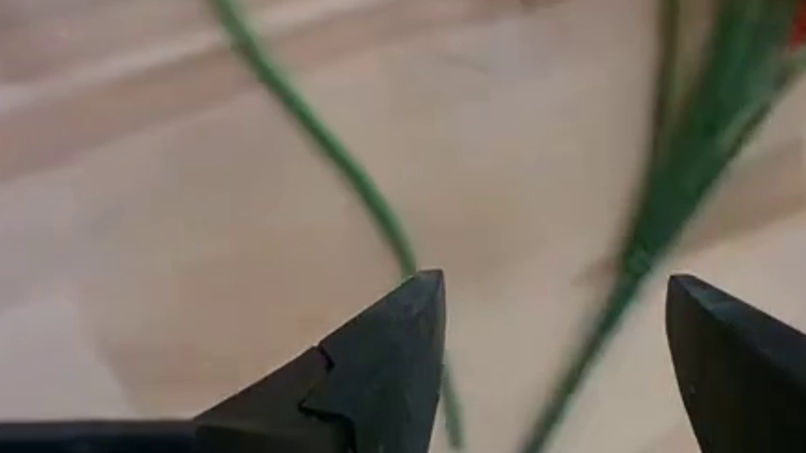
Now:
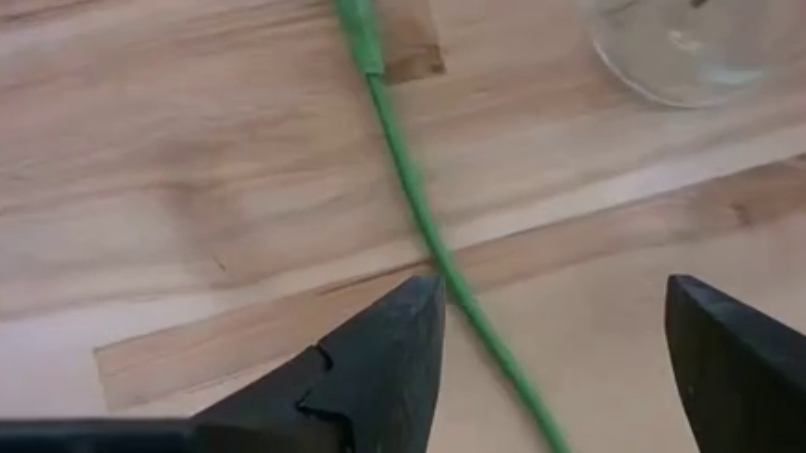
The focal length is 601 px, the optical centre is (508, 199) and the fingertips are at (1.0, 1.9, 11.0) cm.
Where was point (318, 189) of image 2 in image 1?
out of view
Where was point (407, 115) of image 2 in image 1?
out of view
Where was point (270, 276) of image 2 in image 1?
[63, 66]
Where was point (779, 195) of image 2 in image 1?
out of view
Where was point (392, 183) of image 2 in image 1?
out of view
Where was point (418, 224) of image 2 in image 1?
[223, 12]
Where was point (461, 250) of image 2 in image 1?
[270, 35]
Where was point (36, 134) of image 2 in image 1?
out of view
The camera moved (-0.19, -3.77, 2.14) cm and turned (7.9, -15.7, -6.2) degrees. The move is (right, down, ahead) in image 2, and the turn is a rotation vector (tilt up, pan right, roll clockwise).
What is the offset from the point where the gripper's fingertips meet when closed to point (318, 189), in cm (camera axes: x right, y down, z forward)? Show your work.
In image 1: out of view, so can't triangulate
Estimated depth ≈ 14.7 cm
Right of the camera = (x − centre x) × depth / focal length = (318 − 508) × 14.7 / 601 = -4.6 cm
Down from the camera = (y − centre y) × depth / focal length = (189 − 199) × 14.7 / 601 = -0.2 cm
From the fingertips = (right, down, depth) − fingertips = (-4.6, -0.2, 14.7) − (1.0, 1.9, 11.0) = (-5.6, -2.1, 3.7) cm
Is that point where the fingertips would close? no
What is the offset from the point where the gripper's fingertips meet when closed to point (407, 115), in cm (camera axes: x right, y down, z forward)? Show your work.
In image 1: out of view, so can't triangulate
Estimated depth ≈ 15.2 cm
Right of the camera = (x − centre x) × depth / focal length = (407 − 508) × 15.2 / 601 = -2.6 cm
Down from the camera = (y − centre y) × depth / focal length = (115 − 199) × 15.2 / 601 = -2.1 cm
From the fingertips = (right, down, depth) − fingertips = (-2.6, -2.1, 15.2) − (1.0, 1.9, 11.0) = (-3.6, -4.0, 4.2) cm
Is that point where the fingertips would close? no
